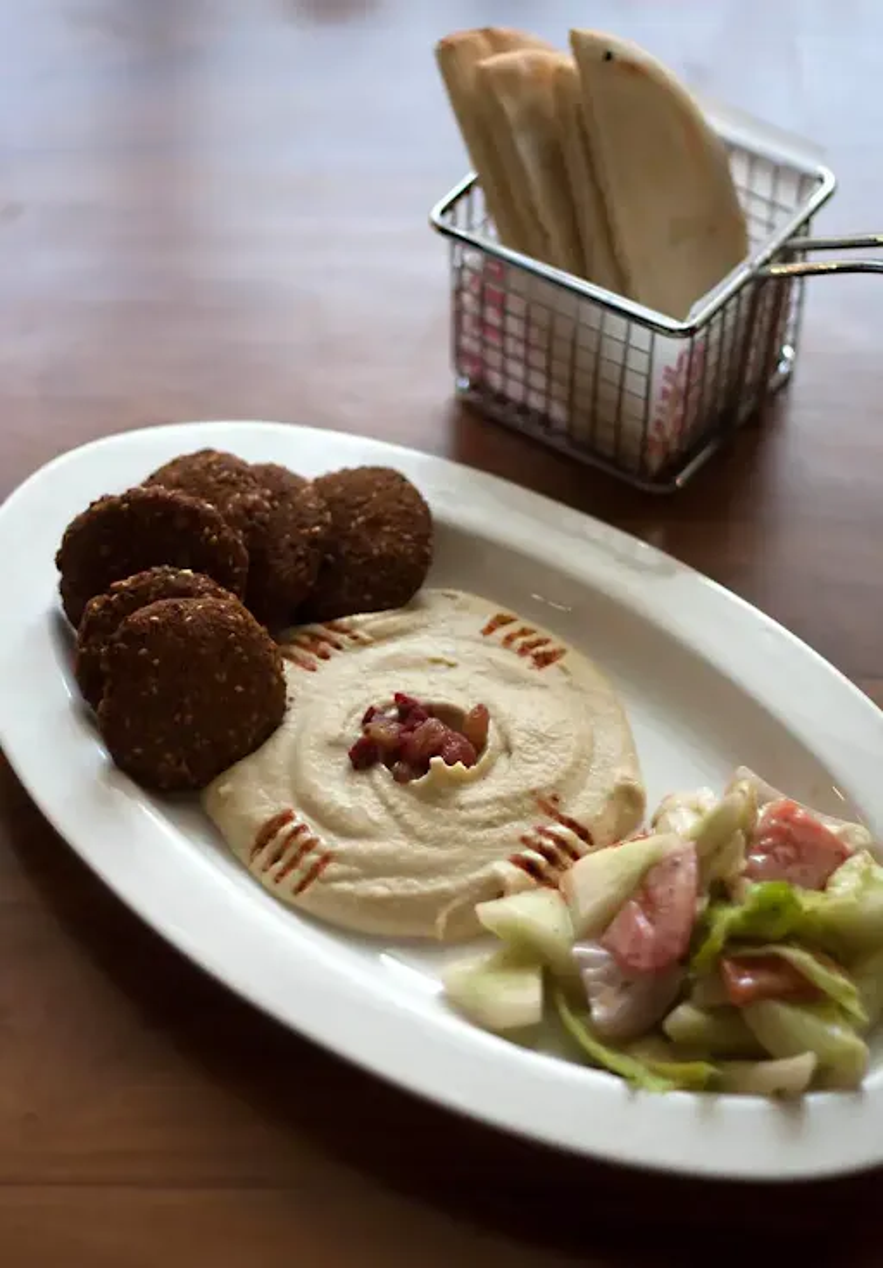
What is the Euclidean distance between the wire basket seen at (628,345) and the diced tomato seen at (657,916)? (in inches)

9.1 in

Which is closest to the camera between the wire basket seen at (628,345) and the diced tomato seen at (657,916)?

The diced tomato

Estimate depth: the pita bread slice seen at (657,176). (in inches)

30.9 in

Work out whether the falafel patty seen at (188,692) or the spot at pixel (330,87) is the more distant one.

The spot at pixel (330,87)

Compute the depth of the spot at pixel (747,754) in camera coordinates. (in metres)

0.736 m

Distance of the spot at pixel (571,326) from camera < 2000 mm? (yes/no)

Yes

